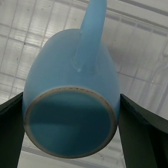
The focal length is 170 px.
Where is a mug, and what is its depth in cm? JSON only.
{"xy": [72, 101], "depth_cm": 9.9}
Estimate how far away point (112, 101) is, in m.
0.105
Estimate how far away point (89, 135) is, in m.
0.111
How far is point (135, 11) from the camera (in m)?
0.299
